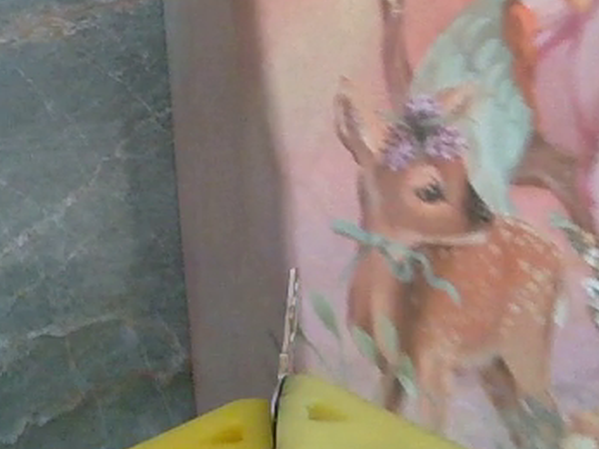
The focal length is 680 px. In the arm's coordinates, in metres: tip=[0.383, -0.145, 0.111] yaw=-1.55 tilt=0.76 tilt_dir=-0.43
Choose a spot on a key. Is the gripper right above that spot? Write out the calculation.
Key: pixel (287, 332)
Where the gripper would land: (142, 368)
Gap right in the image: about 0.007 m
Gap up in the image: about 0.011 m
Image right, in the arm's axes = (cos(yaw), sin(yaw)) = (cos(-1.55), sin(-1.55)) = (0.021, -1.000)
Image up, in the arm's axes = (-sin(yaw), cos(yaw)) = (1.000, 0.021)
Move = gap right * image right + gap up * image up = 0.007 * (0.021, -1.000) + 0.011 * (1.000, 0.021) = (0.011, -0.007) m
Target = tip + move = (0.383, -0.145) + (0.011, -0.007) = (0.394, -0.152) m
Length of the move = sqrt(0.011^2 + (-0.007)^2) = 0.013 m
Lined up (within 0.02 m)? 0.013 < 0.02, so yes
